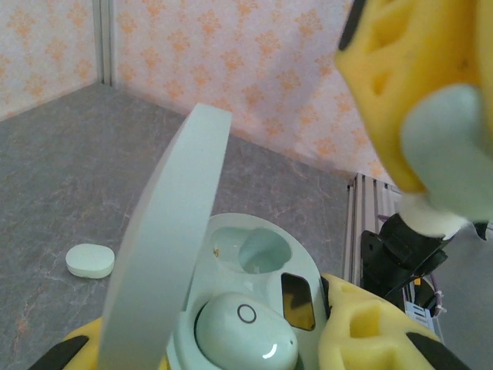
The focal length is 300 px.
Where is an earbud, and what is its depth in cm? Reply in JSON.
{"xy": [240, 334], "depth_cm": 5.9}
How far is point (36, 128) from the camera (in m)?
0.602
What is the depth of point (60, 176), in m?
0.519
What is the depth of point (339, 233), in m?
0.584
